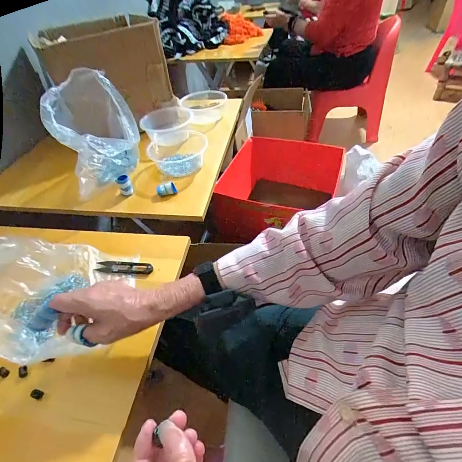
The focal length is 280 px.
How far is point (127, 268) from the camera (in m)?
0.472
